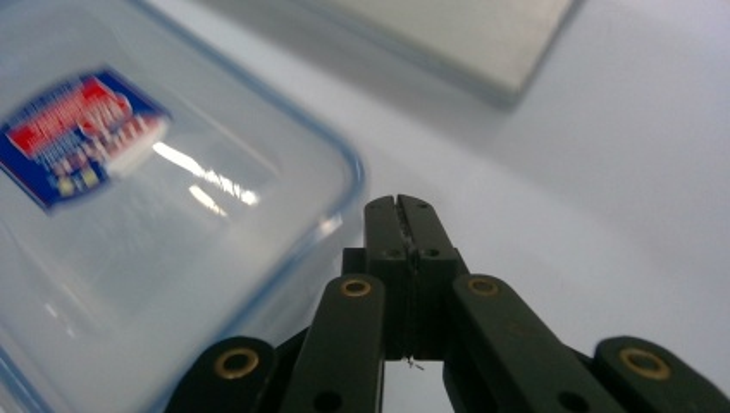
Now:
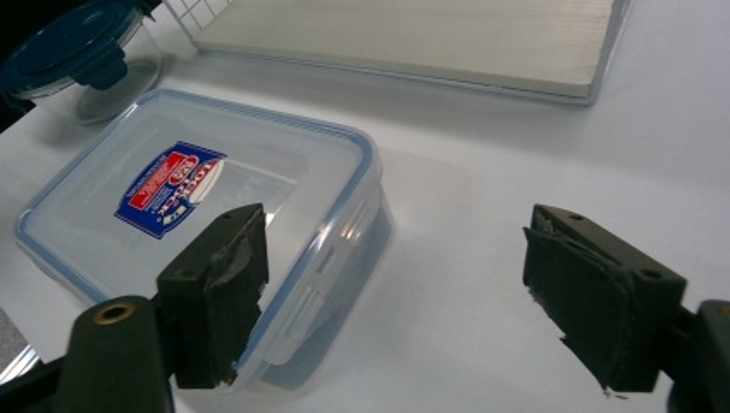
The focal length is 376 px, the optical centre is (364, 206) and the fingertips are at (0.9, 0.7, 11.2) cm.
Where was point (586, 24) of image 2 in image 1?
[531, 24]
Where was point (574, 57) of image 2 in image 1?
[513, 55]
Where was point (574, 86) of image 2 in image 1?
[506, 83]
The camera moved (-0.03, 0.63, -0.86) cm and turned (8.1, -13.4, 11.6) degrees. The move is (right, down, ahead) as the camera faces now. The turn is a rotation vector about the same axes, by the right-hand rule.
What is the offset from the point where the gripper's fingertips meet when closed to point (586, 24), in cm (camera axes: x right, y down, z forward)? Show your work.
Match in image 1: (531, 24)
Lens distortion: small
Without the rotation = (531, 24) rotated by (-8.1, 13.4, -11.6) degrees = (594, 27)
Parallax in x = 594 - 586 = 8 px, too small to triangulate
Depth by eye ≈ 24.6 cm
Right of the camera ≈ 14.7 cm
Down from the camera ≈ -12.0 cm
Offset = (right, down, depth) - fingertips = (14.7, -12.0, 24.6) - (0.9, 0.7, 11.2) = (13.8, -12.7, 13.4) cm
If I closed now, would that point be between the fingertips? no
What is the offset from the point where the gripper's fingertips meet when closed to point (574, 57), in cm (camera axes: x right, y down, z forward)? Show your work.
Match in image 1: (513, 55)
Lens distortion: small
Without the rotation = (513, 55) rotated by (-8.1, 13.4, -11.6) degrees = (582, 63)
Parallax in x = 582 - 574 = 8 px, too small to triangulate
Depth by eye ≈ 23.4 cm
Right of the camera ≈ 13.2 cm
Down from the camera ≈ -9.4 cm
Offset = (right, down, depth) - fingertips = (13.2, -9.4, 23.4) - (0.9, 0.7, 11.2) = (12.3, -10.1, 12.2) cm
If I closed now, would that point be between the fingertips? no
